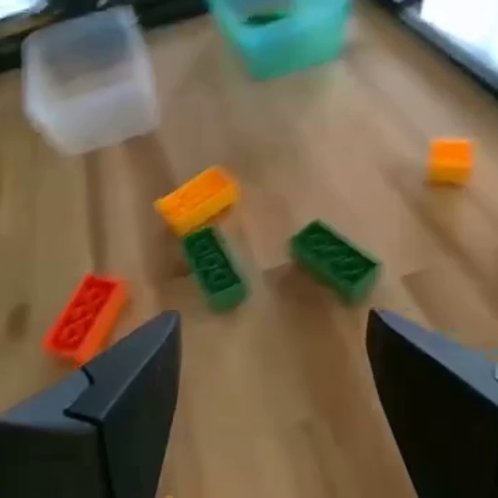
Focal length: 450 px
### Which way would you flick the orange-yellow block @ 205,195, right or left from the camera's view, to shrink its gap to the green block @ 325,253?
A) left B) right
B

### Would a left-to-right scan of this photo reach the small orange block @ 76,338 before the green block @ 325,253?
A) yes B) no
A

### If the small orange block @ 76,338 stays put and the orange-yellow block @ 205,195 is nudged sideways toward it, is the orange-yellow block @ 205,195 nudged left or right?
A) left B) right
A

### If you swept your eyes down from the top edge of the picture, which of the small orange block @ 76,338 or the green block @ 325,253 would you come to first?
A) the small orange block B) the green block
B

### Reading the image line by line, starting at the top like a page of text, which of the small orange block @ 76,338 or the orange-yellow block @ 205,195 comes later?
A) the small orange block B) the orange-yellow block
A

